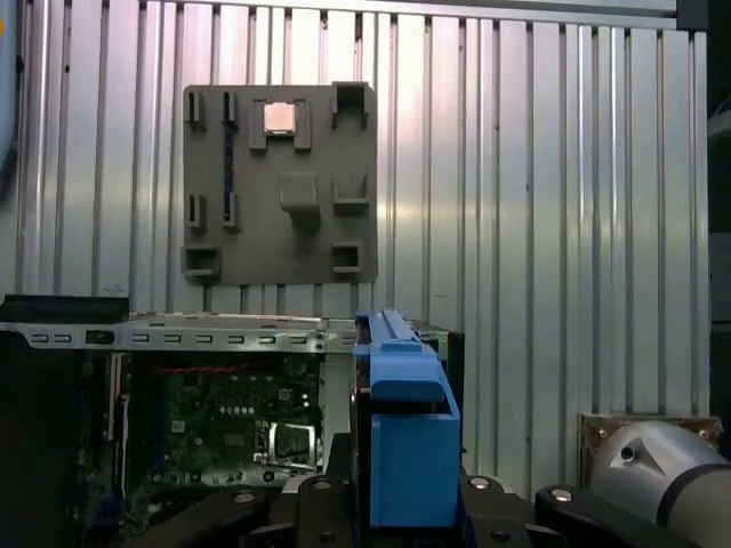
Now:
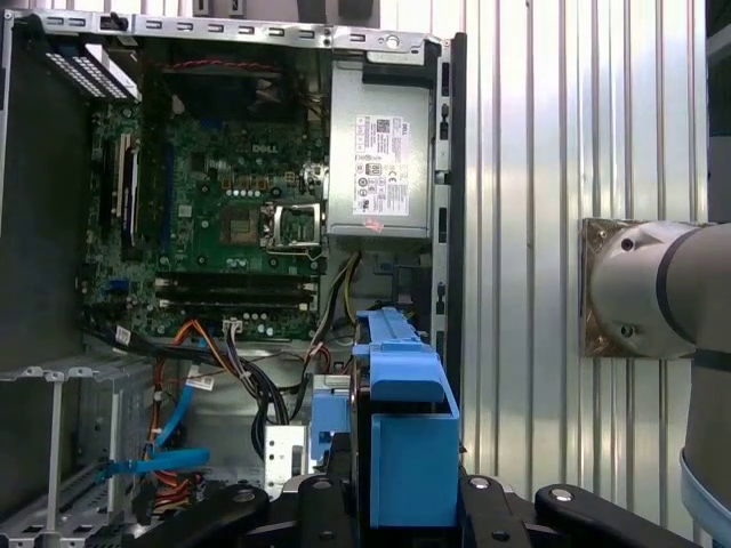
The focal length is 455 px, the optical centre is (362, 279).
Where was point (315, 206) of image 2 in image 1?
[310, 428]
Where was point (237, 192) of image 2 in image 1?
[230, 409]
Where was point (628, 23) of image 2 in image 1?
[630, 207]
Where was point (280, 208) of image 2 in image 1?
[274, 424]
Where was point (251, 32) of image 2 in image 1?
[241, 341]
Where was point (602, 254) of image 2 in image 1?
[601, 453]
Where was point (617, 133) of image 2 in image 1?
[618, 322]
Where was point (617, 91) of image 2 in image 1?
[618, 279]
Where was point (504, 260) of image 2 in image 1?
[501, 458]
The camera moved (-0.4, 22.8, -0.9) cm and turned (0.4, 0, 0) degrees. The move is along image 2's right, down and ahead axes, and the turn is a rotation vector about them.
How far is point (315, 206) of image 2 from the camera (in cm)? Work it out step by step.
In image 1: (310, 428)
Lens distortion: small
Corrected for the turn = (310, 428) rotated by (-0.4, 0, 0) degrees = (310, 432)
Disparity in y = 432 - 206 = 226 px
Pixels from centre = 432 - 279 = 153 px
Depth = (focal length * move down - pixels from centre * move ahead) / disparity = (455 * 22.8 - 153 * (-0.9)) / 226 = (10374 - (-137.7)) / 226 = 10511.7 / 226 = 46.5 cm
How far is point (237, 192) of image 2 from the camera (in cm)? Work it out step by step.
In image 1: (230, 409)
Lens distortion: small
Corrected for the turn = (230, 409) rotated by (-0.4, 0, 0) degrees = (230, 412)
Disparity in y = 412 - 192 = 220 px
Pixels from centre = 412 - 279 = 133 px
Depth = (focal length * move down - pixels from centre * move ahead) / disparity = (455 * 22.8 - 133 * (-0.9)) / 220 = (10374 - (-119.7)) / 220 = 10493.7 / 220 = 47.7 cm
